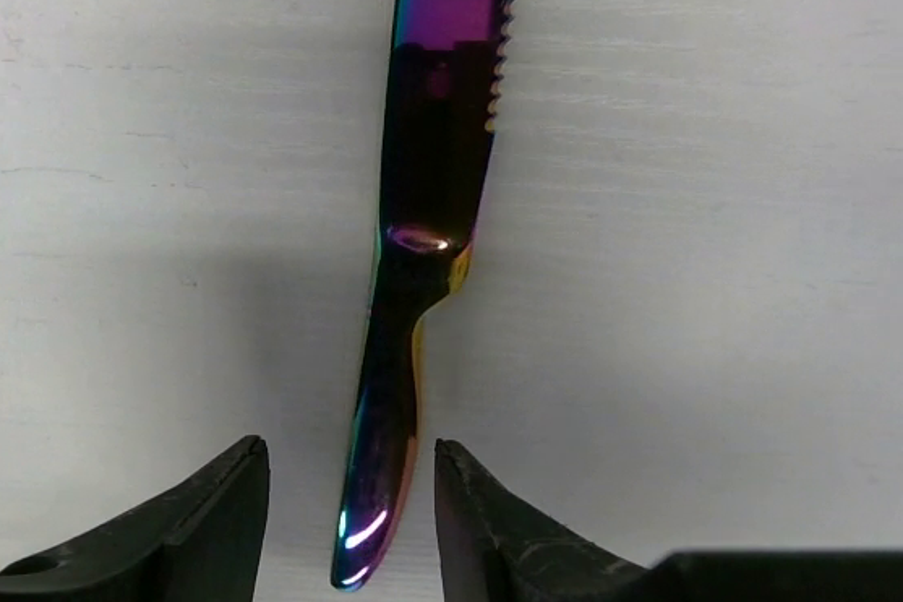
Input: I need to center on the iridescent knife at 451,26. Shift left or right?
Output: Right, as far as I can tell.
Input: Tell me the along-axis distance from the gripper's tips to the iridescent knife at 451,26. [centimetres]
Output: About 3 cm.
